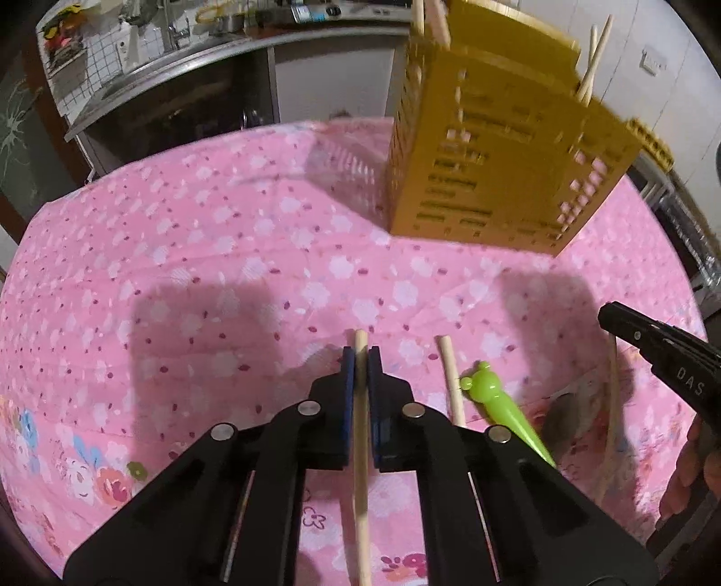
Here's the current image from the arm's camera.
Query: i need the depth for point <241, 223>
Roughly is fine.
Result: About 18 cm.
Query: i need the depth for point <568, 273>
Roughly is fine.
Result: About 18 cm.
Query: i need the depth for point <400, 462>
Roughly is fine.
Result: About 7 cm.
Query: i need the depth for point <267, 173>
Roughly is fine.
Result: About 21 cm.
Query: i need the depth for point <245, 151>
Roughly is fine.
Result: About 22 cm.
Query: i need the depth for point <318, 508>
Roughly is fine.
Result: About 10 cm.
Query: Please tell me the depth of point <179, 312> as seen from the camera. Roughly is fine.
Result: About 14 cm.
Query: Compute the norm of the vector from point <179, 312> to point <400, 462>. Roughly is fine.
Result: About 15 cm.
